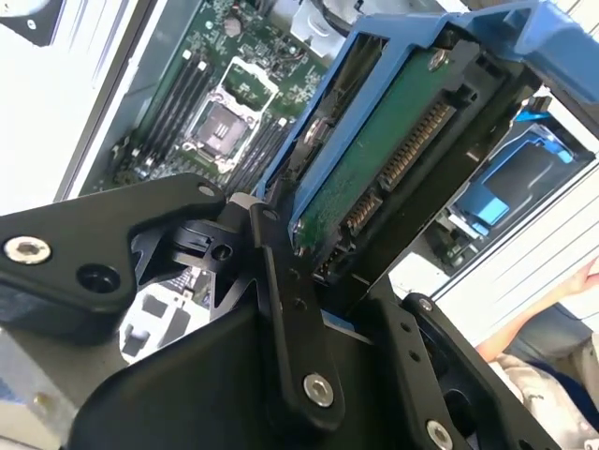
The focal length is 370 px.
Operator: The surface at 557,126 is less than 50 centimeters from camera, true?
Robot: yes
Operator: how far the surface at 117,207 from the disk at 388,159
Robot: ~6.9 centimeters
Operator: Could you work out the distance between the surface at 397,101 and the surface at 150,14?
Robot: ~28.7 centimeters
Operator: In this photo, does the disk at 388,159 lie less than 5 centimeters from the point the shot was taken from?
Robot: no
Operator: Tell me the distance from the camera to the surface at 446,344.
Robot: ~10.6 centimeters
